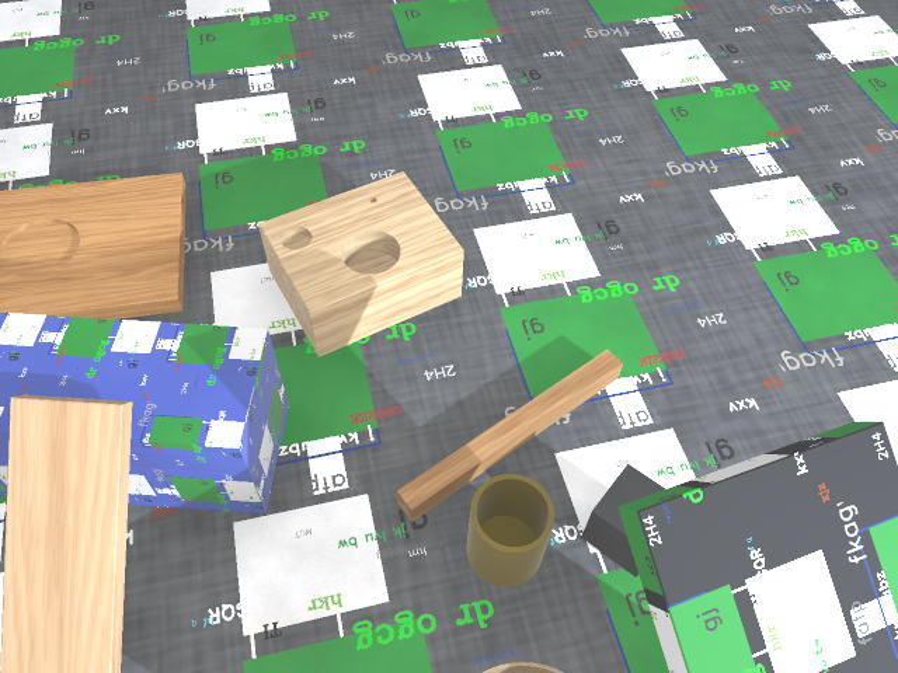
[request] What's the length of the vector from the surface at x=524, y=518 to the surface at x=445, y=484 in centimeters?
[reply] 3.9 cm.
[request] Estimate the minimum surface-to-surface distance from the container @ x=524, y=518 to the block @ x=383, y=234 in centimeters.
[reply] 12.0 cm.
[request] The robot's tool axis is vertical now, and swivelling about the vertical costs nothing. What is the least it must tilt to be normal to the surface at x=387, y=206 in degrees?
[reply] 0 degrees.
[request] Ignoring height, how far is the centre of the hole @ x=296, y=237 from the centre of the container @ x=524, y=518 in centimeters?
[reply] 18.7 cm.
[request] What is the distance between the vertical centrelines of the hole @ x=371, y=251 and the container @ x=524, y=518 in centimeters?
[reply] 16.0 cm.
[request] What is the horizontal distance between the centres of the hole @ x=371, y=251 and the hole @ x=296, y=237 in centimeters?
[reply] 4.1 cm.
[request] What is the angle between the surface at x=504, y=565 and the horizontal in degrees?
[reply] 90 degrees.
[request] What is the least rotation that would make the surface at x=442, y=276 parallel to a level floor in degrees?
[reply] 90 degrees.
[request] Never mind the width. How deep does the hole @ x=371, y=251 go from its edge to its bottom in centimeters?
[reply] 1.7 cm.
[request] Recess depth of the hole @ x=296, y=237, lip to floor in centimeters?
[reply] 0.6 cm.
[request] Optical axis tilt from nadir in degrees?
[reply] 36 degrees.
